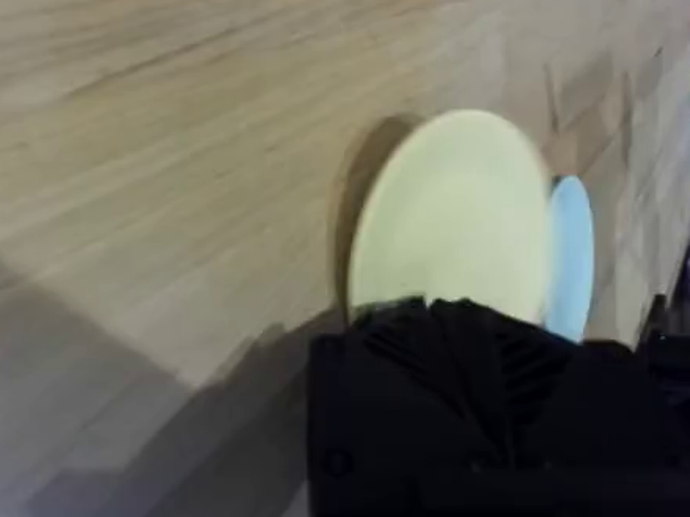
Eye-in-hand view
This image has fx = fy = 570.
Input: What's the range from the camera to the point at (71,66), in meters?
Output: roughly 0.112 meters
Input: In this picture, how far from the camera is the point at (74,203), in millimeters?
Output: roughly 112 millimeters
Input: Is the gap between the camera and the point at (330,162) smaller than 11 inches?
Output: yes
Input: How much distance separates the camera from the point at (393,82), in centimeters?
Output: roughly 21.6 centimeters
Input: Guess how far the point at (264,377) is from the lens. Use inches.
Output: roughly 6.3 inches
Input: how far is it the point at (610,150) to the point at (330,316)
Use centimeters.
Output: roughly 41.1 centimeters
